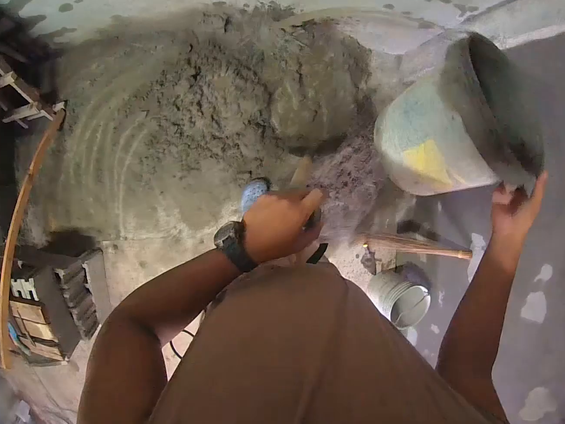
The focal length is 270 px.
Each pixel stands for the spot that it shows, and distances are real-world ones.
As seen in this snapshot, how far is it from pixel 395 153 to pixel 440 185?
11.9 centimetres

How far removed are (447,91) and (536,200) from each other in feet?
0.837

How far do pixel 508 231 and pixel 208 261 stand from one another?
0.490 meters

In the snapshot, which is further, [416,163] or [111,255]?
[111,255]

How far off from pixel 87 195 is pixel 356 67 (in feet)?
5.392

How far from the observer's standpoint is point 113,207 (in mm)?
1222

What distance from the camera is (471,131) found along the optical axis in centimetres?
31.2

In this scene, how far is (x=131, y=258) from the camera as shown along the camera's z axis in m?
1.289

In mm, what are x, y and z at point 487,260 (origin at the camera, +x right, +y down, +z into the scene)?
(334, 89, 341)

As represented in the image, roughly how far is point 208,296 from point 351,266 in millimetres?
1278

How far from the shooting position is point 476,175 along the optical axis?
386 mm

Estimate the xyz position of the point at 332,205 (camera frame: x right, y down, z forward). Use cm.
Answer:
(27.4, -3.3, 145.6)

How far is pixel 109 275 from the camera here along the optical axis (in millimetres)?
1268

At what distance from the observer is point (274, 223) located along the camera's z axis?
14.94 inches

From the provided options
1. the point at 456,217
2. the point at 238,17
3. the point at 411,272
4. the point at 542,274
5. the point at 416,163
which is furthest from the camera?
the point at 411,272

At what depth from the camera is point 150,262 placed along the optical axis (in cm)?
132.7

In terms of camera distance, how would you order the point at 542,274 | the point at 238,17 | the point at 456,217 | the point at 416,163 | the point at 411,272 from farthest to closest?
the point at 411,272
the point at 456,217
the point at 238,17
the point at 542,274
the point at 416,163

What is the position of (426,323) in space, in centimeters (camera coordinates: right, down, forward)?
(90.4, 75.2, 144.0)

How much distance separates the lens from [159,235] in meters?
1.311

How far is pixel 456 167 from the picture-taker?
0.409 metres

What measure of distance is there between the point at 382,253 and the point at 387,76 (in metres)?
1.096

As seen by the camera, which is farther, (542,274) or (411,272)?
(411,272)
